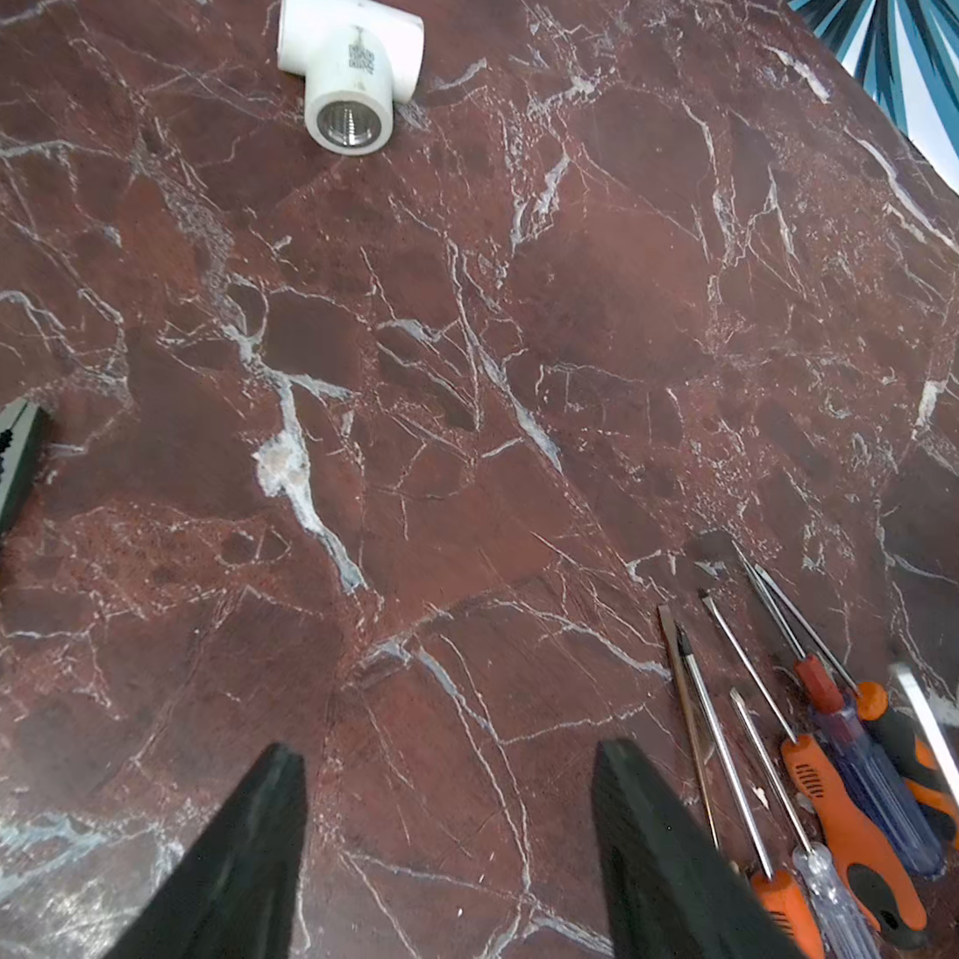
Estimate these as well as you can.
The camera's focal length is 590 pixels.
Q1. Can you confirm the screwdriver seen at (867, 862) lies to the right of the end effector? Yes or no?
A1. Yes.

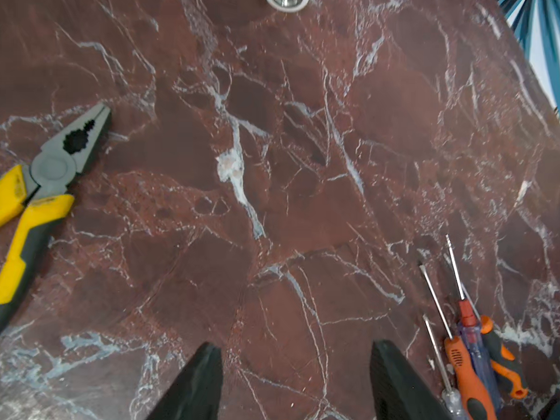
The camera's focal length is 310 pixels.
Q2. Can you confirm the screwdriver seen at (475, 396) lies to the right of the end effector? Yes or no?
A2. Yes.

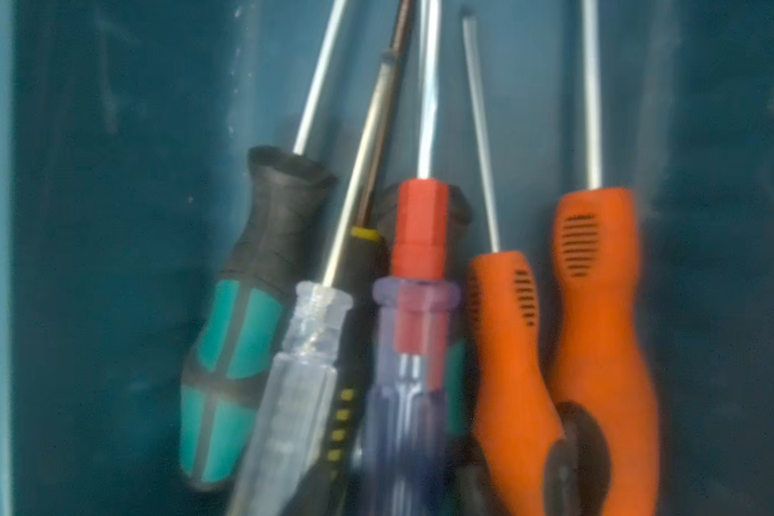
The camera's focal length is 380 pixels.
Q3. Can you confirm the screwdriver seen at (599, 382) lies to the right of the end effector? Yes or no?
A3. Yes.

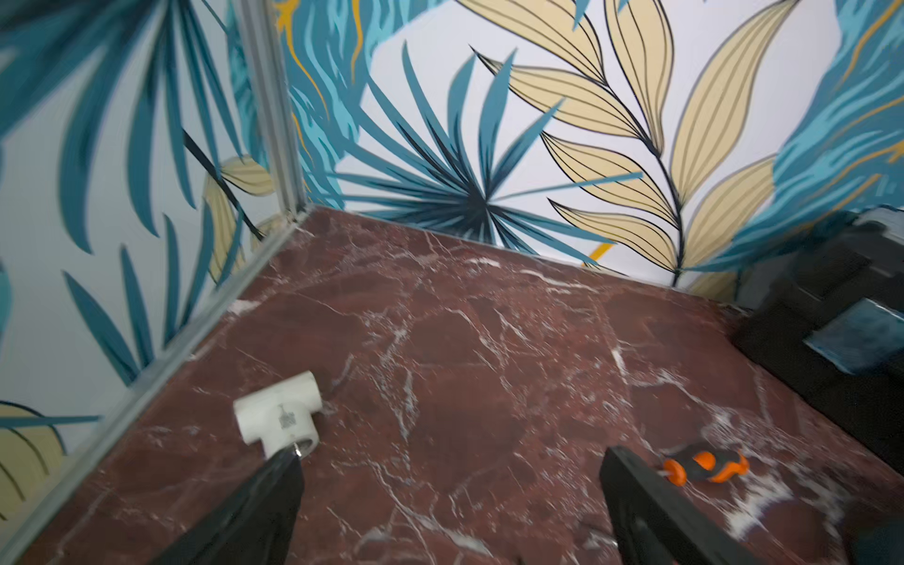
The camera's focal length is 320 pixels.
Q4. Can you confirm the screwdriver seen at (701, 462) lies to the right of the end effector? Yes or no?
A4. Yes.

